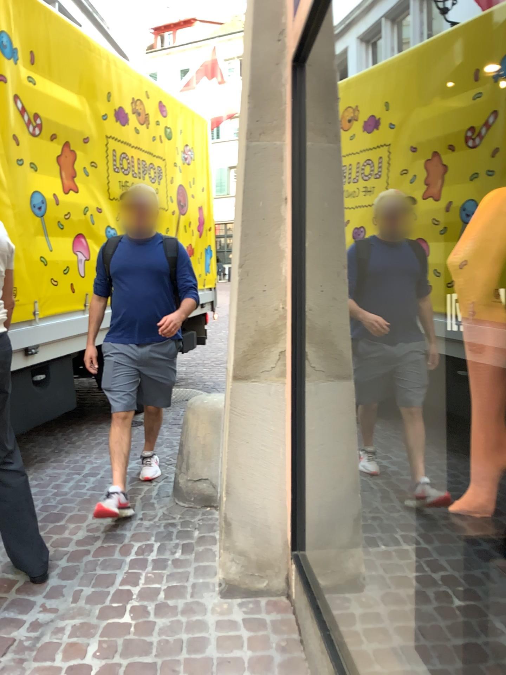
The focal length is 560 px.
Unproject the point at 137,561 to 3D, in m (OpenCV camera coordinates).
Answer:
(-0.49, 0.95, 2.35)

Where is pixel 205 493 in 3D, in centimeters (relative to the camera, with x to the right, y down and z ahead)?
(-24, 79, 281)

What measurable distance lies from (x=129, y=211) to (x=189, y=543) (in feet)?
5.54

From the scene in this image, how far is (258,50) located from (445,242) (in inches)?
39.5

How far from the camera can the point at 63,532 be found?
2.60 metres

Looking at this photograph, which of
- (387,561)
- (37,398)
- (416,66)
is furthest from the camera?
(37,398)

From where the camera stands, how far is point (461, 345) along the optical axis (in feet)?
6.91

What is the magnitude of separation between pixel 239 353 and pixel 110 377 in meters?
0.99

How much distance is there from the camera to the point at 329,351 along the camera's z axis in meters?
2.12

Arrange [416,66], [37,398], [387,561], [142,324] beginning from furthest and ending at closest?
1. [37,398]
2. [142,324]
3. [416,66]
4. [387,561]

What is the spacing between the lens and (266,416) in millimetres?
2141

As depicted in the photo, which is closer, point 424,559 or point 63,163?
point 424,559

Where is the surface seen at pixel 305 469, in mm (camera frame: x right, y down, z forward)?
(196, 509, 2121)

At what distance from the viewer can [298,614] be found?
75.6 inches

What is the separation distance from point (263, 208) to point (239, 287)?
12.4 inches

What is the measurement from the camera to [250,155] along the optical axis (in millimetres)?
2115

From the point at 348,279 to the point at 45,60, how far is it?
2406mm

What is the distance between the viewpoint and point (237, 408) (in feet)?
7.00

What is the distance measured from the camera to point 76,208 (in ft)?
11.7

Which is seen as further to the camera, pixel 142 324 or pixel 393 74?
pixel 142 324

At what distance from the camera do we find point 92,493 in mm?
3016

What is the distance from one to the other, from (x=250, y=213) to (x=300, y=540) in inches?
48.8
